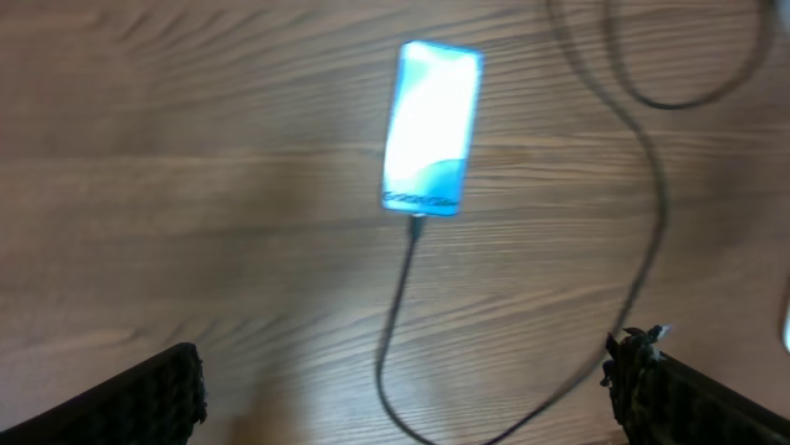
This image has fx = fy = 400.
does the phone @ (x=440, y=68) fall within 20 centimeters of gripper tips
True or false?
Answer:
False
